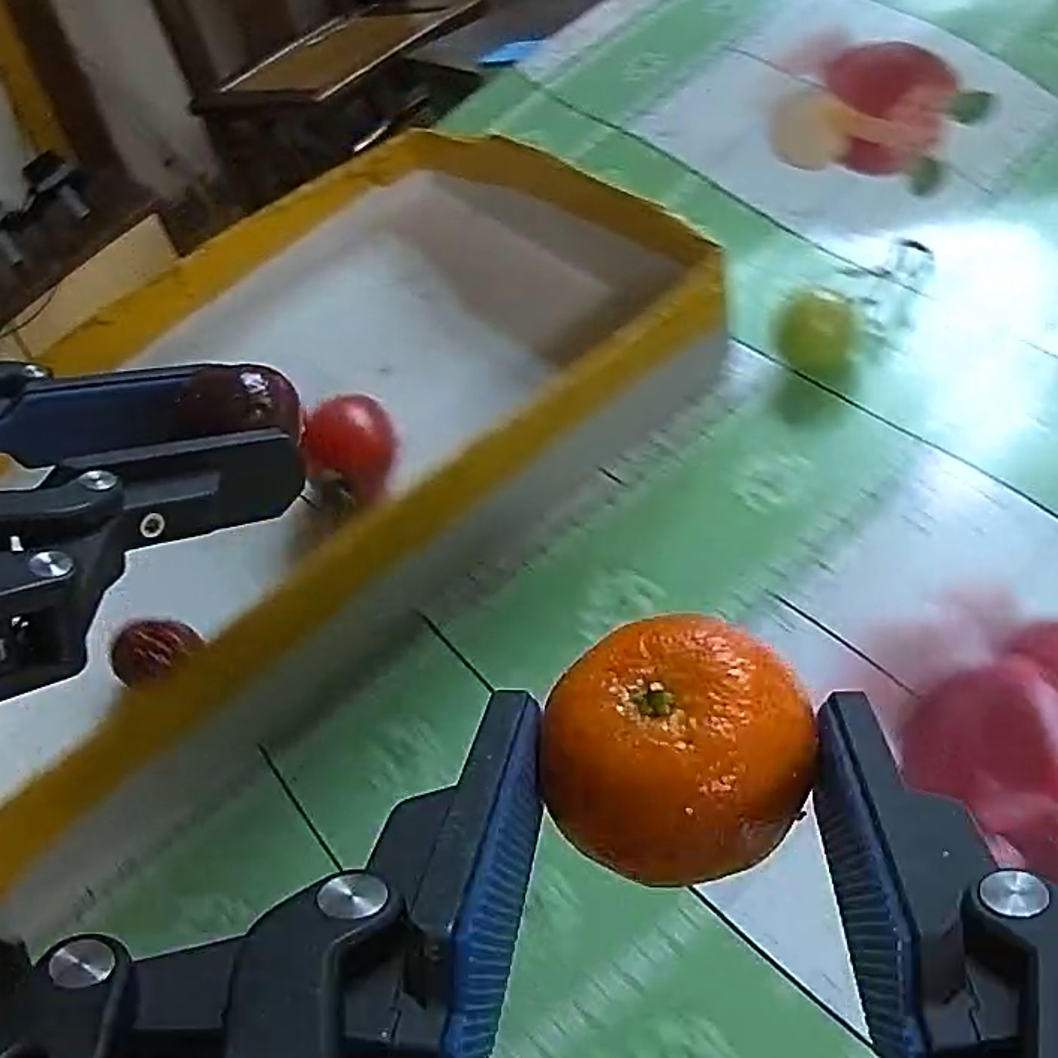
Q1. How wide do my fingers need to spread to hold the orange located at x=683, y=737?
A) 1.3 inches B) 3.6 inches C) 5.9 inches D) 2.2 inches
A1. A

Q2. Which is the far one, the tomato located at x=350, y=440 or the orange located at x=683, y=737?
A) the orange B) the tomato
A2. B

